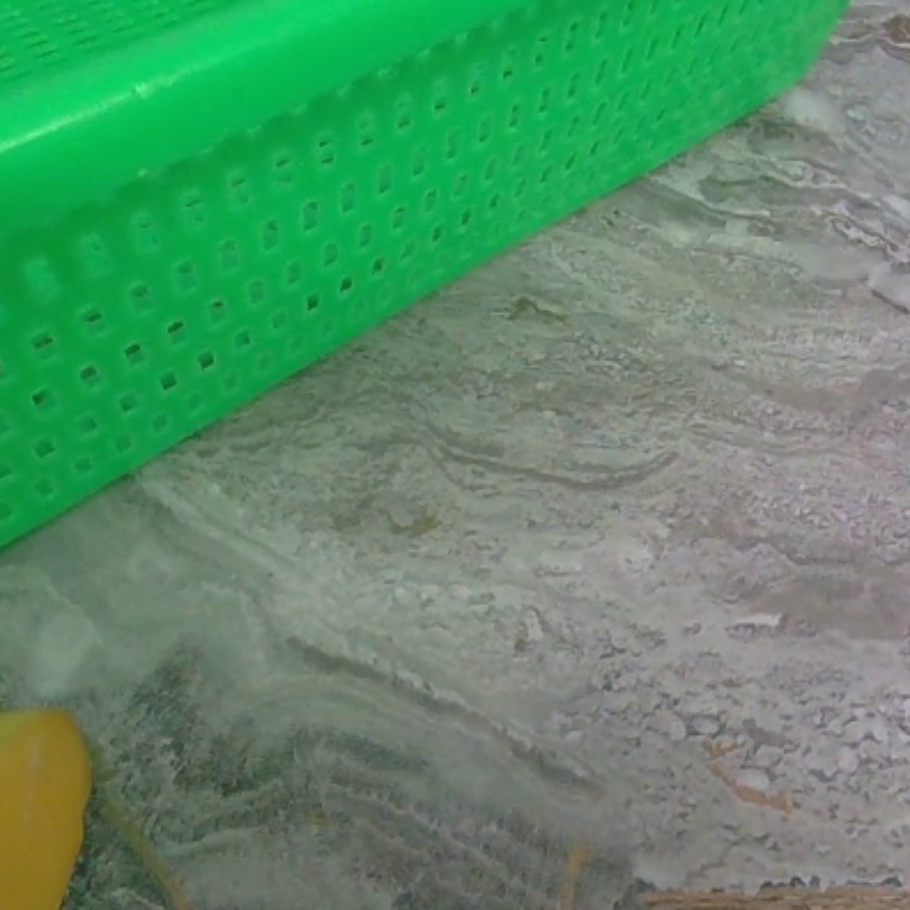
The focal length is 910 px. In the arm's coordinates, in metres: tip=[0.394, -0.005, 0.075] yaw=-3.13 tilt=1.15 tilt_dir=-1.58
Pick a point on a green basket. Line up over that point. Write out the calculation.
Green basket: pixel (132, 132)
Where the gripper would land: (516, 890)
Offset right in the image ~ -0.044 m
Offset up in the image ~ 0.053 m
Image right, in the arm's axes = (cos(yaw), sin(yaw)) = (cos(-3.13), sin(-3.13)) = (-1.000, -0.012)
Image up, in the arm's axes = (-sin(yaw), cos(yaw)) = (0.012, -1.000)
Move = offset right * image right + offset up * image up = -0.044 * (-1.000, -0.012) + 0.053 * (0.012, -1.000) = (0.045, -0.052) m
Goal = tip + move = (0.394, -0.005) + (0.045, -0.052) = (0.439, -0.057) m
Distance to move = sqrt(0.045**2 + (-0.052)**2) = 0.069 m
Lined up to begin with (within 0.02 m)? 0.069 >= 0.02, so no
